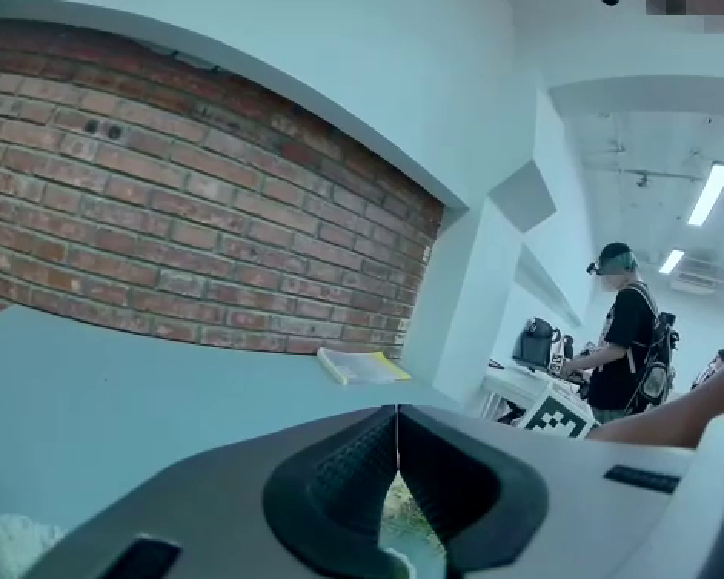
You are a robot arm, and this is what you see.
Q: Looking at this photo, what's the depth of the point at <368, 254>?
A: approx. 772 mm
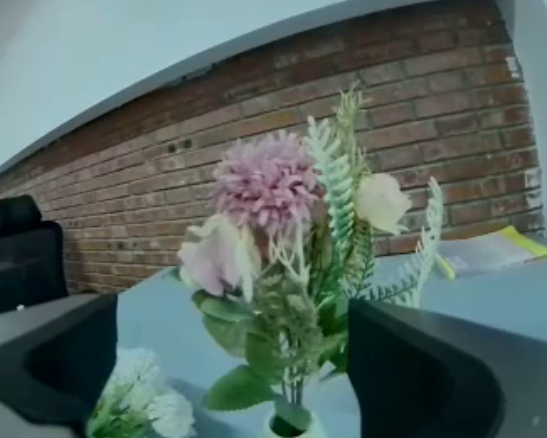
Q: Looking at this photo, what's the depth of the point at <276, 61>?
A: approx. 680 mm
